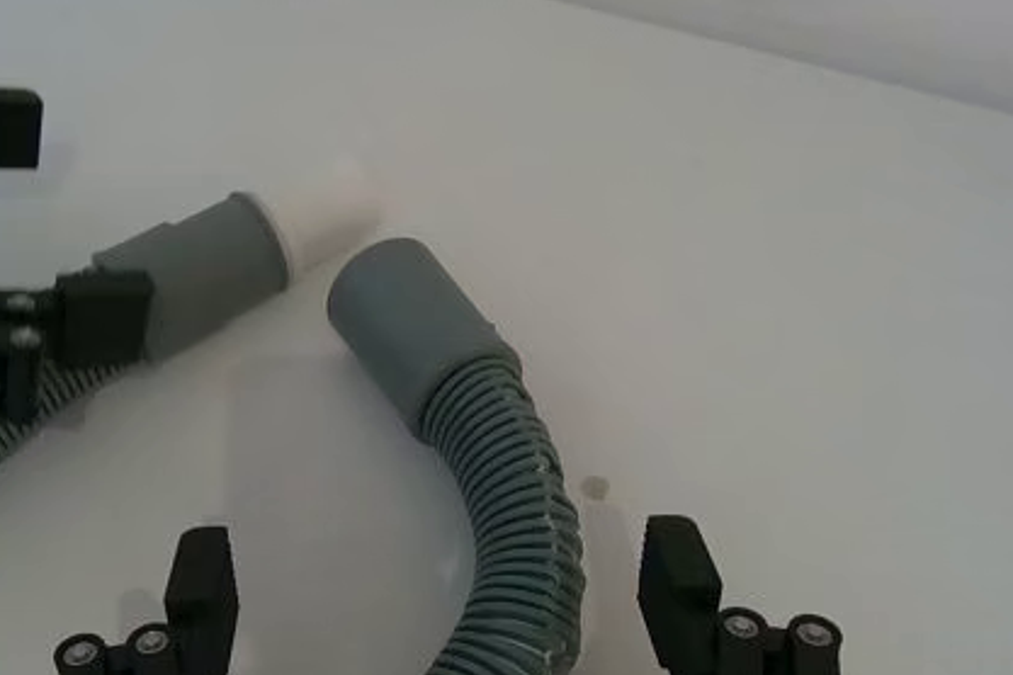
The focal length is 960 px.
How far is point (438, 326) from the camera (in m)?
0.190
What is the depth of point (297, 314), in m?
0.230
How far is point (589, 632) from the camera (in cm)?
18.9
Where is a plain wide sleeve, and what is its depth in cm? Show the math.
Position in the image: (409, 319)
Opposite edges: (362, 366), (461, 291)
Size in pixels = sqrt((461 - 362)^2 + (366 - 291)^2) = 124 px
True size: about 2.6 cm
Depth = focal length * true size / size in pixels = 960 * 2.6 / 124 = 20.1 cm
